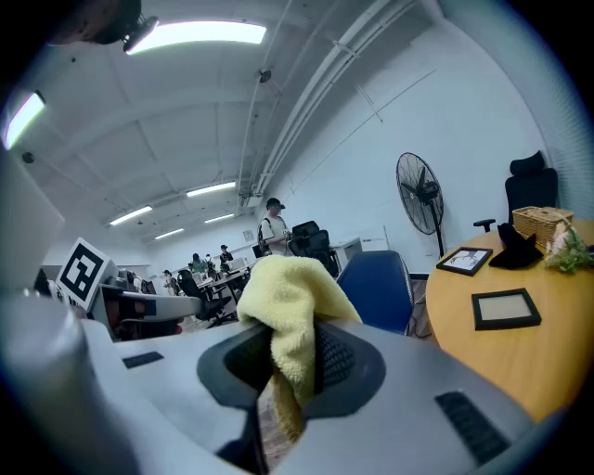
Q: How far is the spot at (350, 170) from the spot at (207, 152) (metres)? Just the number.
A: 3.09
Q: Need to know the nearer one: the chair at pixel (376, 290) or the spot at (301, 229).
A: chair at pixel (376, 290)
Q: For this image, is the spot at (329, 225) less than 1.2 metres away from the camera?
A: nope
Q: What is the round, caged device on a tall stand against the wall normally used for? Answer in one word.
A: Cooling
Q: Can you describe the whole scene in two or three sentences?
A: A gripper holds a fuzzy yellow cloth in a large white room with long ceiling lights. To the right, a round wooden table holds picture frames, a woven basket, a black item and some flowers, with a standing fan behind it. Several people, desks and office chairs can be seen further back.
Q: Not the pixel distance, the real one: how far is the chair at pixel (376, 290) from the spot at (301, 229) (metres)? Just the number.
A: 1.17
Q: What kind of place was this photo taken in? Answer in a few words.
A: An open-plan office or workspace
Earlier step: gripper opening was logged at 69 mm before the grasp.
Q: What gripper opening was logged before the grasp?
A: 69 mm
